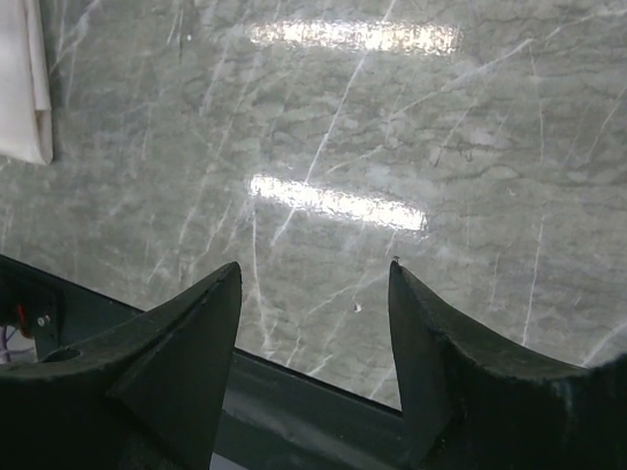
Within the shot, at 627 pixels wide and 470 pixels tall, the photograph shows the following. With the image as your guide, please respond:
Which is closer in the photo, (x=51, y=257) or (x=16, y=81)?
(x=16, y=81)

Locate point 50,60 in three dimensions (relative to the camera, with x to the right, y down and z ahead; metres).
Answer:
(-0.251, -0.167, 0.430)

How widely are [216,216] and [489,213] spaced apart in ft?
0.71

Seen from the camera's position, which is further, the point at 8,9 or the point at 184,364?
the point at 8,9

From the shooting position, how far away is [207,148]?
1.204 feet

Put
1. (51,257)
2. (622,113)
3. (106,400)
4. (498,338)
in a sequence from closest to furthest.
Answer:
1. (106,400)
2. (498,338)
3. (622,113)
4. (51,257)

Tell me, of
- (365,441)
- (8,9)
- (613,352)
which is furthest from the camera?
(8,9)

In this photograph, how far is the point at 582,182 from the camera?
0.817 ft

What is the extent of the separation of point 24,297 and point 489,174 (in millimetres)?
518

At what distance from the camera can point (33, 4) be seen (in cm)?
41.1

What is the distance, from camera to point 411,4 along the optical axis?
10.57 inches

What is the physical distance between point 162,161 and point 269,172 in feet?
0.36

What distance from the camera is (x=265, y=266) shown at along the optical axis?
0.37 m

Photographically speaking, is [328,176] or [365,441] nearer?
[328,176]

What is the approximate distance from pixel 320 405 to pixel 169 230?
0.655 feet

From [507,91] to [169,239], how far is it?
0.989ft

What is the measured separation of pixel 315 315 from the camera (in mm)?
357

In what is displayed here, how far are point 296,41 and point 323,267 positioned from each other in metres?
0.16

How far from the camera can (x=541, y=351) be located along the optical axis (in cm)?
28.3

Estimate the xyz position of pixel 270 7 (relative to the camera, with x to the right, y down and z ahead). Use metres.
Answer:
(-0.030, -0.160, 0.311)

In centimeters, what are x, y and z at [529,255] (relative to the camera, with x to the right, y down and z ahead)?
(13.3, 1.3, 27.2)

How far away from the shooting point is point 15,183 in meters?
0.50

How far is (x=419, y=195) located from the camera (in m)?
0.29
